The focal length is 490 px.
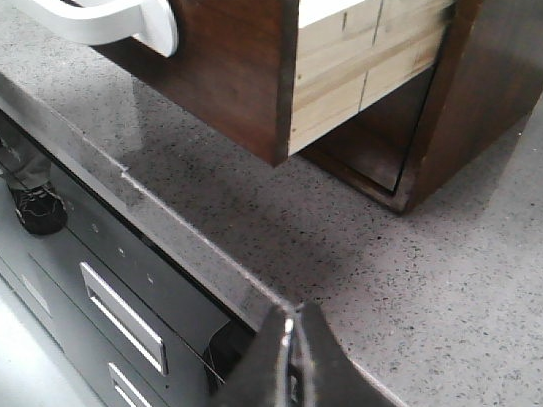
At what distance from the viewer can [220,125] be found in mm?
227

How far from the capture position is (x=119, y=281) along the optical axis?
0.569m

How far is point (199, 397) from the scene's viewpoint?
0.553 metres

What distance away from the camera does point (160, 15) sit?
0.677 feet

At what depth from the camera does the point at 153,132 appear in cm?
41.3

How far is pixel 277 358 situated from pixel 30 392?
1253 millimetres

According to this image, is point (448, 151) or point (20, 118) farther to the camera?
point (20, 118)

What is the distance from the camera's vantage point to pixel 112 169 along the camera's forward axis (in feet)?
1.279

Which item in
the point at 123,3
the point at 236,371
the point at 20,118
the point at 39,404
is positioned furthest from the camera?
the point at 39,404

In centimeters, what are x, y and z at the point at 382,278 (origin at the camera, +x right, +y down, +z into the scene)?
(7.2, 4.8, 31.3)

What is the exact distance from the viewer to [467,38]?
0.264 m

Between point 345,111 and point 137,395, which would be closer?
point 345,111

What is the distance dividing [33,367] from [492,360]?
3.860 ft

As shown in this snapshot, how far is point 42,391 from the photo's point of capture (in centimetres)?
114.2

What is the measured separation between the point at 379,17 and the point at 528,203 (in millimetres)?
240

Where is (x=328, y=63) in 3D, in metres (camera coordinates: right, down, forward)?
(0.024, -0.058, 0.204)

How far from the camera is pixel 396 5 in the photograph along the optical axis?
22.0 centimetres

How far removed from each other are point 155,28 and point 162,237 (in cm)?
19.1

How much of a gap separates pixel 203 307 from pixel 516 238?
0.826 feet

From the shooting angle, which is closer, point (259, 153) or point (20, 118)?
point (259, 153)

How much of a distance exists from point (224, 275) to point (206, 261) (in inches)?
0.72

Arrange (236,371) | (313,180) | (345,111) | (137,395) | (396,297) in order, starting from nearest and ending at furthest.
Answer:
(236,371) → (345,111) → (396,297) → (313,180) → (137,395)

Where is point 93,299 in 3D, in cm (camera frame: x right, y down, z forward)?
(-24.5, 13.3, 69.3)
